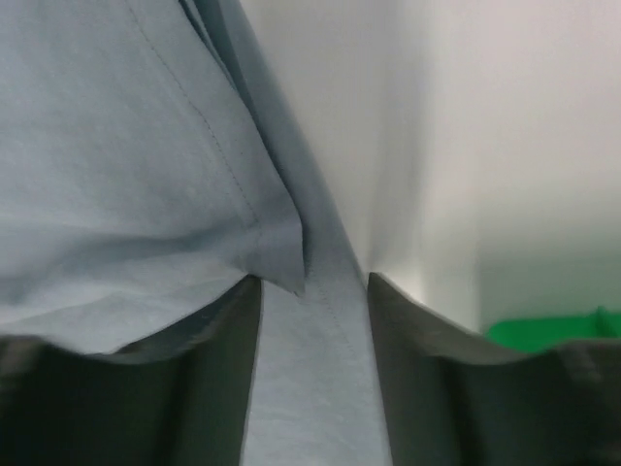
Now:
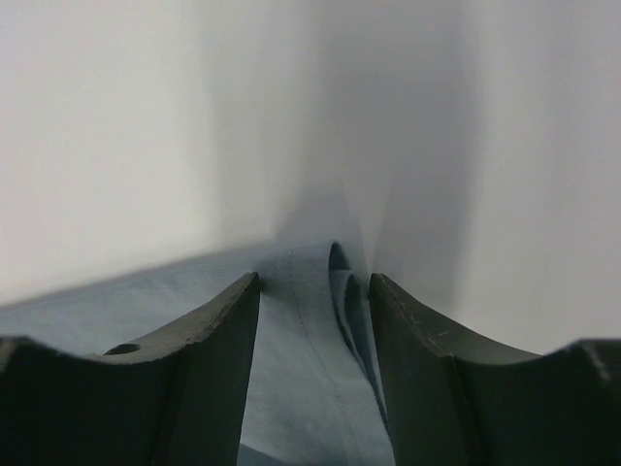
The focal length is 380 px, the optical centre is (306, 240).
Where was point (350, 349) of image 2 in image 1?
[223, 78]
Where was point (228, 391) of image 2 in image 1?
on the gripper
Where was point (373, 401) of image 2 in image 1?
[265, 151]
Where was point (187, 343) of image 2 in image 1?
on the gripper
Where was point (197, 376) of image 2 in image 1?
on the gripper
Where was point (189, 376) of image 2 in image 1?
on the gripper
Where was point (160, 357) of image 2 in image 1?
on the gripper
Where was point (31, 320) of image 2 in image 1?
out of view
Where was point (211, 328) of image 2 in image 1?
on the gripper
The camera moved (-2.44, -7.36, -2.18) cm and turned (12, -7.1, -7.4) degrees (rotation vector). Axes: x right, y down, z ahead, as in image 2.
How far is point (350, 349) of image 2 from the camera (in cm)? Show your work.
In image 1: (223, 78)
Lens distortion: small
Without the rotation = (223, 78) rotated by (-12, 7.1, 7.4) degrees = (290, 162)
Disparity in y = 162 − 349 = -187 px
Pixels from centre = 162 − 240 = -78 px
Depth = (focal length × move down − pixels from centre × move ahead) / disparity = (380 × (-7.36) − (-78) × (-2.18)) / (-187) = (-2796.8 − 170.04) / (-187) = -2966.84 / (-187) = 15.9 cm
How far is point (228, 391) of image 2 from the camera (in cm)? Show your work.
In image 1: it moves with the camera, so can't triangulate
Depth by eye ≈ 10.3 cm
